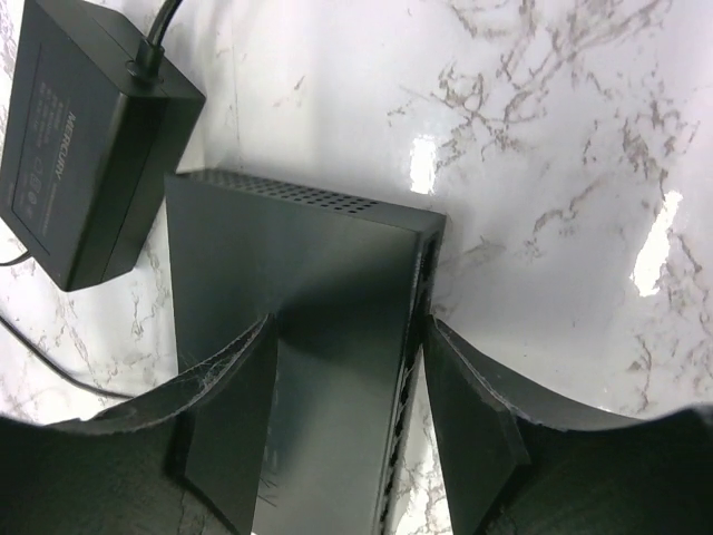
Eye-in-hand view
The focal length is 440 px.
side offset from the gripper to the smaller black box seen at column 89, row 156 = left by 9.5 cm
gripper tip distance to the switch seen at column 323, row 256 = 2.8 cm
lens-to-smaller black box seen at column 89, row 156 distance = 15.8 cm
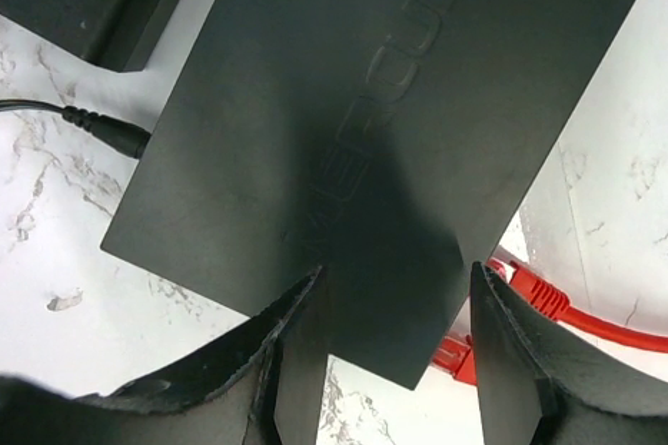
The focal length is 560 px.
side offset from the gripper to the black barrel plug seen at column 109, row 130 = left by 8.0 cm
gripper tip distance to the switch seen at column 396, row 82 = 5.4 cm
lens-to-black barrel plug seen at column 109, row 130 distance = 15.4 cm
